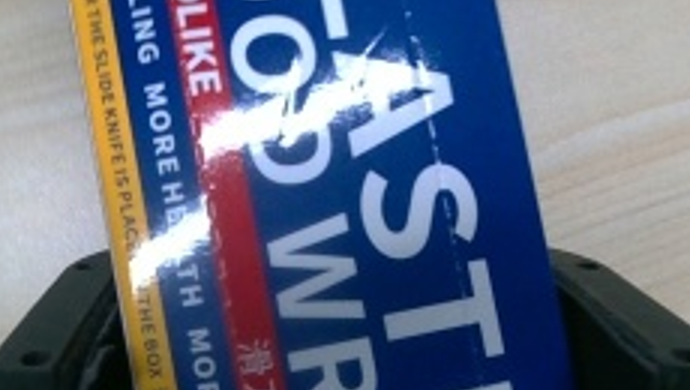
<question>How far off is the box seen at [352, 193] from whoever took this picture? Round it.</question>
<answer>8 centimeters</answer>
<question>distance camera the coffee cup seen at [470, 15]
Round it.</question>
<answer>I can't see the coffee cup here.</answer>
